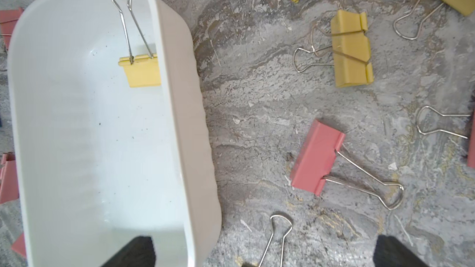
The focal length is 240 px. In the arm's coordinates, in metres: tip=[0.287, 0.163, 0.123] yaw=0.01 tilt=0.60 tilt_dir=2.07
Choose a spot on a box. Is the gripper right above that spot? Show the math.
Box: pixel (94, 159)
Where the gripper would land: (306, 187)
Gap right in the image ≈ -0.219 m
Gap up in the image ≈ 0.010 m
Image right, in the arm's axes = (cos(yaw), sin(yaw)) = (cos(0.01), sin(0.01)) = (1.000, 0.010)
Image up, in the arm's axes = (-sin(yaw), cos(yaw)) = (-0.010, 1.000)
Move = gap right × image right + gap up × image up = -0.219 × (1.000, 0.010) + 0.010 × (-0.010, 1.000) = (-0.219, 0.008) m
New position = tip + move = (0.287, 0.163) + (-0.219, 0.008) = (0.068, 0.171) m
Distance to move = √((-0.219)² + 0.008²) = 0.219 m
Lined up (within 0.02 m)? 0.219 ≥ 0.02, so no
